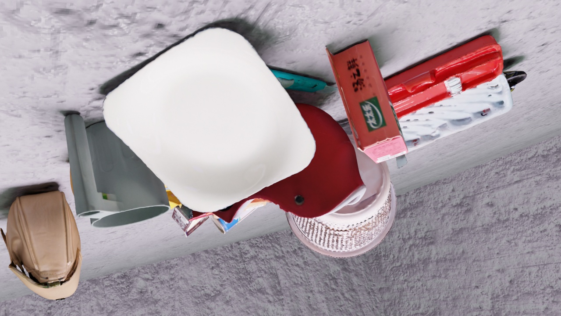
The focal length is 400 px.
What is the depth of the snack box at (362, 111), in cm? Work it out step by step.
Opposite edges: (358, 42), (400, 167)
True span: about 14.7 cm
Span in pixels = sqrt((400 - 358)^2 + (167 - 42)^2) = 132 px
Distance from the camera = focal length * true span / span in pixels = 400 * 14.7 / 132 = 44.5 cm
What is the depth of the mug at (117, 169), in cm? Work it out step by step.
Opposite edges: (104, 121), (104, 227)
True span: about 11.4 cm
Span in pixels = 227 - 121 = 106 px
Distance from the camera = focal length * true span / span in pixels = 400 * 11.4 / 106 = 43.0 cm
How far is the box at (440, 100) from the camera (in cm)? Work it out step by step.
Opposite edges: (395, 111), (503, 66)
True span: about 17.0 cm
Span in pixels = sqrt((503 - 395)^2 + (111 - 66)^2) = 117 px
Distance from the camera = focal length * true span / span in pixels = 400 * 17.0 / 117 = 58.1 cm
